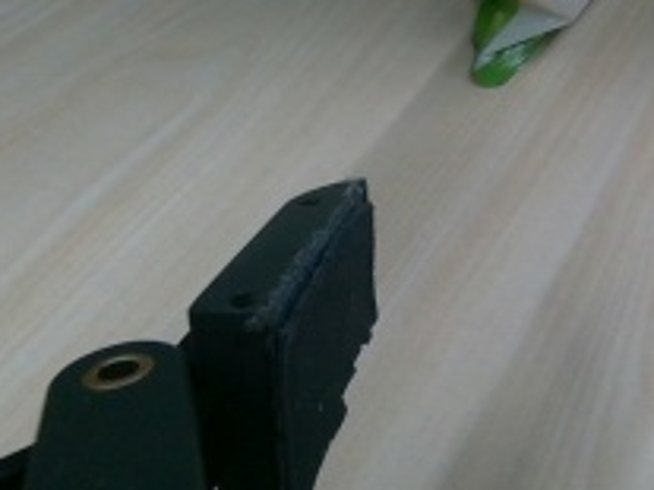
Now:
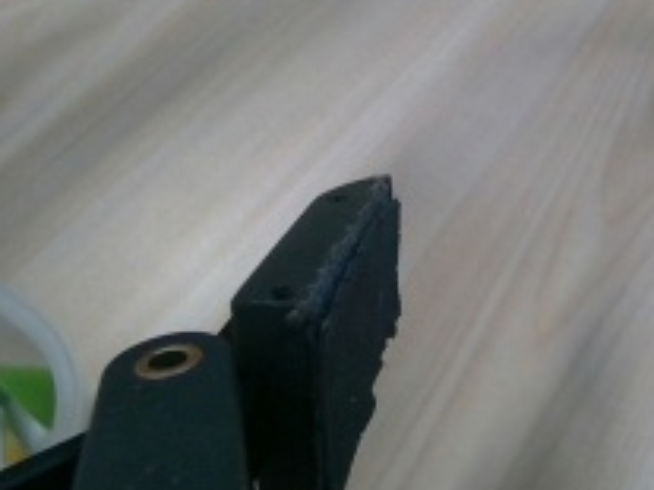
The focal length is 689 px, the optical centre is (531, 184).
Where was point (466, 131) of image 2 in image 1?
[413, 434]
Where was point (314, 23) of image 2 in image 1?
hidden
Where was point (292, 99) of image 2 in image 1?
hidden
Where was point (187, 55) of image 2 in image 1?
[55, 328]
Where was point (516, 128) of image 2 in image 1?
[477, 424]
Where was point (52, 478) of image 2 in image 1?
on the gripper
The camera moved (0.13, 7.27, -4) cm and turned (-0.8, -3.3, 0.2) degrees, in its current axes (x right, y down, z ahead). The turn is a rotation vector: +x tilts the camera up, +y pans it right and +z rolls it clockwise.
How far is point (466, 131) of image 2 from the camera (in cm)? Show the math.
Same point in image 1: (413, 434)
Lens distortion: small
Corrected for the turn = (413, 434) rotated by (0.8, 3.3, -0.2) degrees = (455, 422)
Shift in y = 422 - 131 = 291 px
Pixels from centre = 422 - 184 = 238 px
Depth = (focal length × move down - pixels from centre × move ahead) / shift = (689 × 7.27 - 238 × (-4)) / 291 = (5009.03 - (-952)) / 291 = 5961.03 / 291 = 20.5 cm
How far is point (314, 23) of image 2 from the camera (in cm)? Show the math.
Same point in image 1: hidden, so can't triangulate
Depth ≈ 22.3 cm
